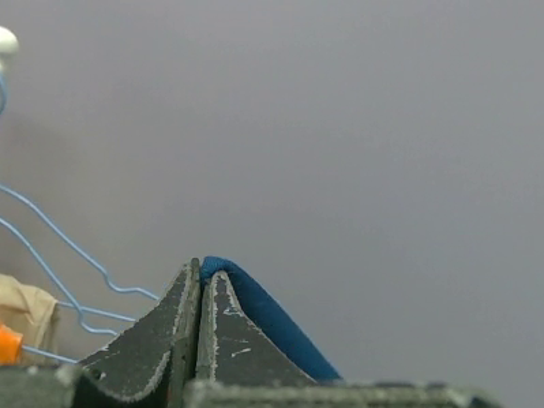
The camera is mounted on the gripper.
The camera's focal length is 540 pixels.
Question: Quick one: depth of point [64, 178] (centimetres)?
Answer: 56.5 cm

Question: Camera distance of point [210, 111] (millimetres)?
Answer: 536 mm

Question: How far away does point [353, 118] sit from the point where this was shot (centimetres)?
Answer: 54.3 cm

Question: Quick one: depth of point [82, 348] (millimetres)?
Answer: 670 mm

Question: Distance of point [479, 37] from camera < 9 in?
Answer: no

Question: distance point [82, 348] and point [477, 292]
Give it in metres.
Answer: 0.495 m

